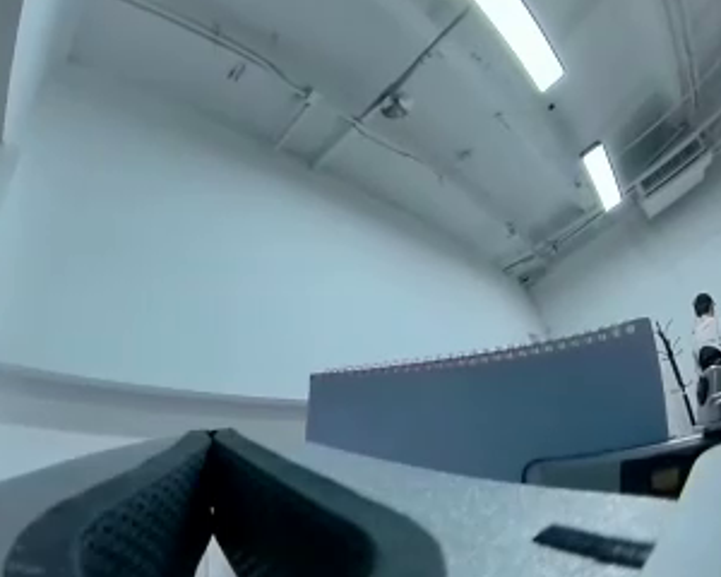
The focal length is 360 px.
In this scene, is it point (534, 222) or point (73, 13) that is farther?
point (534, 222)

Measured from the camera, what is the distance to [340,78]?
2.229 meters

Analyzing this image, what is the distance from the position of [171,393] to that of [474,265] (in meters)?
3.656

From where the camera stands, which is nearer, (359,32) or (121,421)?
(121,421)

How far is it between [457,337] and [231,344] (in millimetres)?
2029

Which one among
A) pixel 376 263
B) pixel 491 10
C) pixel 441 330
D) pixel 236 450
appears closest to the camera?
pixel 236 450

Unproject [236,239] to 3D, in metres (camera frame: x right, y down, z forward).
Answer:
(-0.556, -0.227, 1.605)

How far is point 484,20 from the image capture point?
2135mm

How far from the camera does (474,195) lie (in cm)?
359.1

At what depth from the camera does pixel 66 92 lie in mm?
1171

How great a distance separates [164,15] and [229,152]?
2.737ft

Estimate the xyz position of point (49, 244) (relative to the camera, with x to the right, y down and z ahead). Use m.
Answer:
(-0.997, -0.135, 0.882)

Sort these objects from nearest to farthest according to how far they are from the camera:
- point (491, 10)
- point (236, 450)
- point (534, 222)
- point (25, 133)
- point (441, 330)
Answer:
point (236, 450) → point (25, 133) → point (491, 10) → point (441, 330) → point (534, 222)

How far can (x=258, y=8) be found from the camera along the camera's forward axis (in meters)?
1.665

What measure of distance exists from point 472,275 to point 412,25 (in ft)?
8.257

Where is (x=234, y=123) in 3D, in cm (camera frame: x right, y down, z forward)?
(-73.0, -104.5, 205.1)

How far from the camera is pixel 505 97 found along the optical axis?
280.6 cm

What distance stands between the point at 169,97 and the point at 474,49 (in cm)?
205.3

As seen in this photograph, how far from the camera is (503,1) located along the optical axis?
1.647 m

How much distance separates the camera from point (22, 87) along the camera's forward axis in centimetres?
70.9

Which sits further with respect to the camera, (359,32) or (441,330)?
(441,330)

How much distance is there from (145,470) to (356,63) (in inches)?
101.18

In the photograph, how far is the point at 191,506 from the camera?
0.091 m
